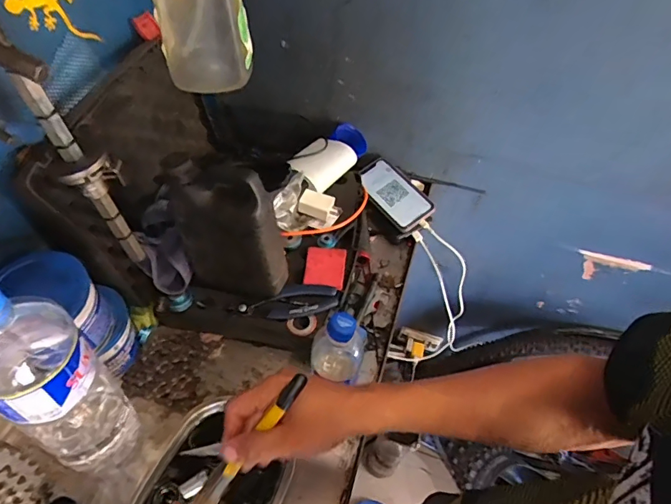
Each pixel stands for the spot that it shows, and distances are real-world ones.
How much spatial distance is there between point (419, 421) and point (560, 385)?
0.425 ft

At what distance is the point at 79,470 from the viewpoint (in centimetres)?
53.0

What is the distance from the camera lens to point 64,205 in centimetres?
52.1

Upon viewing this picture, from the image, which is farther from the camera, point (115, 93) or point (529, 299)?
point (529, 299)

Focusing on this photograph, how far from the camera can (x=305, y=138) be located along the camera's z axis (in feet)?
2.939

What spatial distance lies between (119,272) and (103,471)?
0.241 meters

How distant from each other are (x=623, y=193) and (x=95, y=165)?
0.817 metres

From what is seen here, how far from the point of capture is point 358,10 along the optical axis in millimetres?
785

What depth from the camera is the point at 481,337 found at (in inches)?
46.68

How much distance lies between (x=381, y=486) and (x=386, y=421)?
1.018 metres

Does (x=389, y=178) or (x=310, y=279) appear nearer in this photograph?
(x=310, y=279)

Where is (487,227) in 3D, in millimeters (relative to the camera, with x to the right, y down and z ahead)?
(310, -50, 938)

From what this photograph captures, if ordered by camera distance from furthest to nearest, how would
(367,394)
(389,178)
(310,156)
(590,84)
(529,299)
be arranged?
(529,299)
(389,178)
(310,156)
(590,84)
(367,394)

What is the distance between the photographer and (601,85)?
2.086ft

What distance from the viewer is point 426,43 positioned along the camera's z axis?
2.586ft

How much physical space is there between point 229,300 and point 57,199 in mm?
254

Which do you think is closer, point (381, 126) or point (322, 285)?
point (322, 285)

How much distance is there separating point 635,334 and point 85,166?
55.4 cm

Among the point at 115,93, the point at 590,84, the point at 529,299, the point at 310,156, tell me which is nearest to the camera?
the point at 115,93

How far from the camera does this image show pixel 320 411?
42.0cm

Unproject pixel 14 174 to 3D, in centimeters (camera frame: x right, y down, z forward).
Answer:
(-33.8, -8.2, 48.5)

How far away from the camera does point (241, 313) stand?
0.637 metres

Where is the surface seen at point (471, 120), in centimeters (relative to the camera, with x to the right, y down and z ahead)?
(22.8, -22.2, 77.6)
